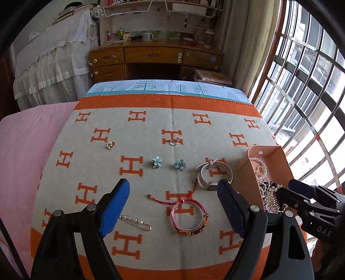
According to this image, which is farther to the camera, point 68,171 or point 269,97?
point 269,97

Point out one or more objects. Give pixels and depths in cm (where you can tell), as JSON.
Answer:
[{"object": "pink watch", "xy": [213, 174], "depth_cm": 24.8}, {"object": "red bracelet", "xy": [188, 218]}, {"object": "wooden desk", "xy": [155, 58], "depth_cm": 91.3}, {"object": "orange H-patterned blanket", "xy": [150, 120], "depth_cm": 32.9}, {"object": "pink quilt", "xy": [23, 150]}, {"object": "ring", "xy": [173, 142]}]

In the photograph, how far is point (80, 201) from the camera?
0.19m

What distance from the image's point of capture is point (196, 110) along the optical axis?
1.219 feet

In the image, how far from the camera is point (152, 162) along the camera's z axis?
0.839ft

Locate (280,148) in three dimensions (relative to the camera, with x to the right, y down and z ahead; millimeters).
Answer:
(270, 5, 248)

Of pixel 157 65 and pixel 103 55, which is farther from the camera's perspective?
pixel 157 65

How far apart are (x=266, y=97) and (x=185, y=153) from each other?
890mm

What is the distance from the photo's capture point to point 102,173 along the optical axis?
0.750 ft

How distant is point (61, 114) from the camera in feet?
1.66

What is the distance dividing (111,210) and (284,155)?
0.35 meters

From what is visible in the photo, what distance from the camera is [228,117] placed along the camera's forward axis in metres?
0.37

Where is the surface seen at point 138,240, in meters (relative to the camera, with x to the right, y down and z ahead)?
(-0.051, 0.147, 0.164)

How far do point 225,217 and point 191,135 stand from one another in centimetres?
19.6

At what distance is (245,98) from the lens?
48.0 cm

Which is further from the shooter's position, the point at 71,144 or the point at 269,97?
the point at 269,97

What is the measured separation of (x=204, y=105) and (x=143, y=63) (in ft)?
3.00

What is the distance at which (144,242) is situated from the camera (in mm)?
163
